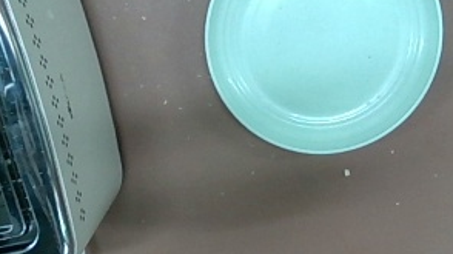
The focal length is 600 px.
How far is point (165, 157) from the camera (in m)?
0.55
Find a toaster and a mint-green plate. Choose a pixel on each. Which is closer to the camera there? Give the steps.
Toaster: at (53, 93), depth ≈ 38.3 cm
Mint-green plate: at (322, 33), depth ≈ 51.8 cm
Compare the depths: 38.3 < 51.8
Answer: toaster
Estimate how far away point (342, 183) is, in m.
0.56
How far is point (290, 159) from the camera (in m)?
0.55
